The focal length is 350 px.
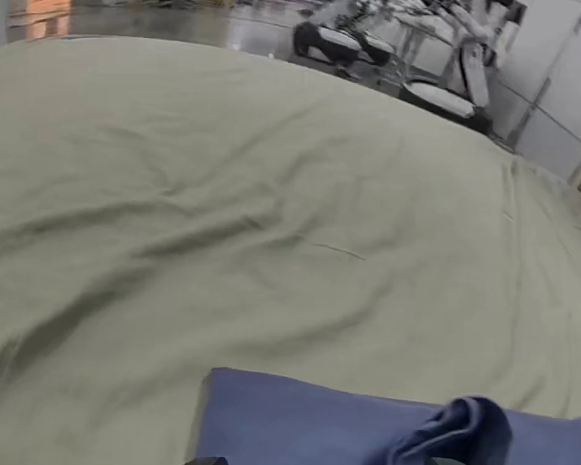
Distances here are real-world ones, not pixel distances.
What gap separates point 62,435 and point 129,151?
0.29 meters

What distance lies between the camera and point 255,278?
250 millimetres

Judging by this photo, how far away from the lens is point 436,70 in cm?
483.5

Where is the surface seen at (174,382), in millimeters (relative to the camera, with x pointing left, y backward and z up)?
(65, -174, -78)

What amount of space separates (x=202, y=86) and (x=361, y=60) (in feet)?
14.51

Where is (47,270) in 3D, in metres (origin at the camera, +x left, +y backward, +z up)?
(0.165, -0.206, -0.017)

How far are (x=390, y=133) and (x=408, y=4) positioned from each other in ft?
14.71

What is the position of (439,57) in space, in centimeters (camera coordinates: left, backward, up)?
(-205.0, -454.7, 265.6)

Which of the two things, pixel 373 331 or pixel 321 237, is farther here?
pixel 321 237

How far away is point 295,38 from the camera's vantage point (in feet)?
11.18

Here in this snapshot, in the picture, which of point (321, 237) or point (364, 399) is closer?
point (364, 399)

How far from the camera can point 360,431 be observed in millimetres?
159

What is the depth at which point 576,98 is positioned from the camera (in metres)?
2.17

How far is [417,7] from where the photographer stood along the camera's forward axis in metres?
3.82

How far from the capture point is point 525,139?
278.5 cm

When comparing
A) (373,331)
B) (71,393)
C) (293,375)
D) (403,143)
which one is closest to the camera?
(71,393)

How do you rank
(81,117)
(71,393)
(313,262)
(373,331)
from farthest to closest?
(81,117) > (313,262) > (373,331) > (71,393)

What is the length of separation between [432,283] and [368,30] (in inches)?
203.34

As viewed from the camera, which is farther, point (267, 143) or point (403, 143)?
point (403, 143)

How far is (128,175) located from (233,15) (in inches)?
260.38

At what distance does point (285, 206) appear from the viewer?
0.33 meters

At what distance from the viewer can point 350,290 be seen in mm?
264

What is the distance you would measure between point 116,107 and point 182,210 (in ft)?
0.88
